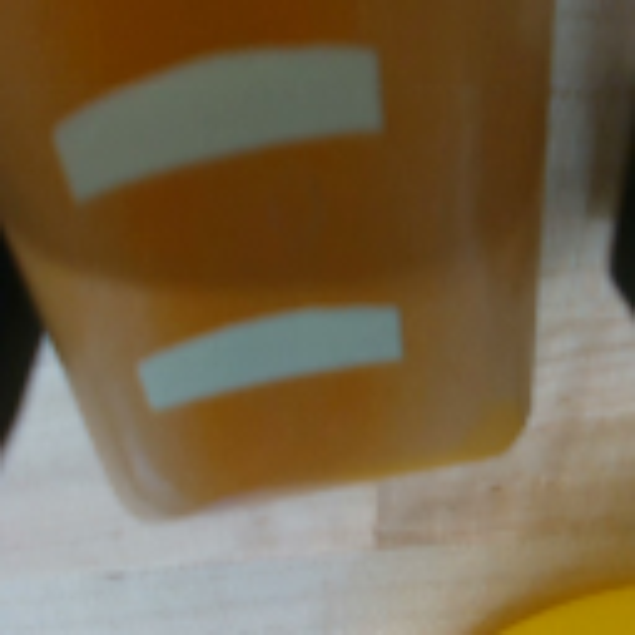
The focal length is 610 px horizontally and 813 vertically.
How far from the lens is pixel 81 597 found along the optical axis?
10.2 centimetres

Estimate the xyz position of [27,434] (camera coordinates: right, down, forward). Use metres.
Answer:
(-0.039, 0.012, 0.083)

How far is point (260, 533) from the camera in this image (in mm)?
96

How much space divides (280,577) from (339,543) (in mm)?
12

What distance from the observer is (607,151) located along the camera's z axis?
0.065m

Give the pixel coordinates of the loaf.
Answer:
[300,250]

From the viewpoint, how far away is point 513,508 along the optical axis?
95mm

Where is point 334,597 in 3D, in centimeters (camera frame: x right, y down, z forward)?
(0.3, 3.6, 10.5)

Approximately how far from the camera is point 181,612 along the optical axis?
0.105 metres

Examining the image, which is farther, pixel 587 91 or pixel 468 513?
pixel 468 513

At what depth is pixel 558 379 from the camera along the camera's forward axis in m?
0.082

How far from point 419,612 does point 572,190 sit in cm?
6.4

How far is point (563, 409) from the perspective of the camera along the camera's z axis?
0.275ft

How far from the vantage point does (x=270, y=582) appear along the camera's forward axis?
10.2cm

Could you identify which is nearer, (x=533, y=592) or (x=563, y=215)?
(x=563, y=215)

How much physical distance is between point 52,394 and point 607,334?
0.071 meters

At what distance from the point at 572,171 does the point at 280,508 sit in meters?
0.054

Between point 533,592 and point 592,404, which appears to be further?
point 533,592
